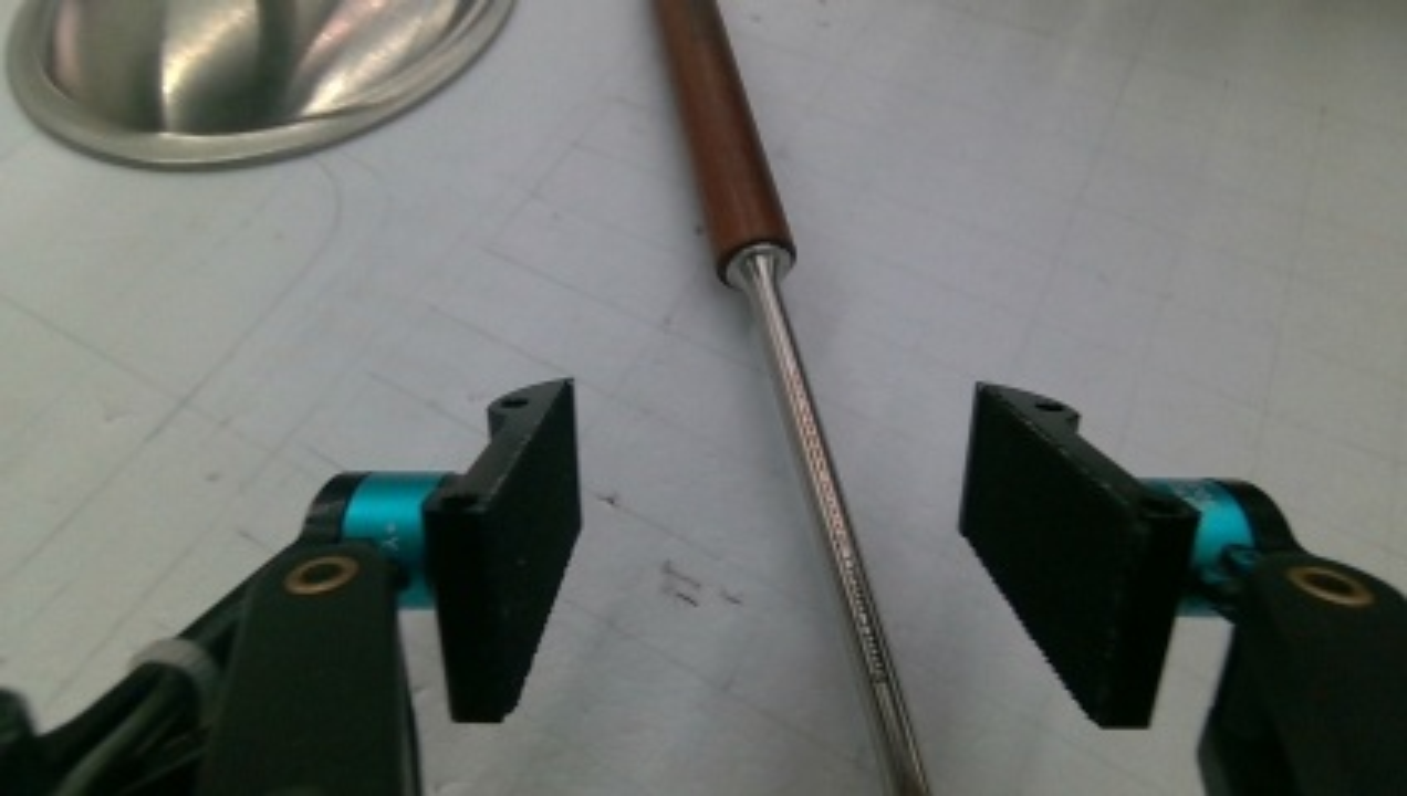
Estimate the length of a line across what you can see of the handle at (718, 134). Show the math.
True span ≈ 1.5 cm
Endpoints: (689, 141), (753, 126)
Span in the image = √((753 - 689)² + (141 - 126)²) = 66 px
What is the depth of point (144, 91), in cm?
19.1
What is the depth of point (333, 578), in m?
0.065
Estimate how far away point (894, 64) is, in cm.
19.9
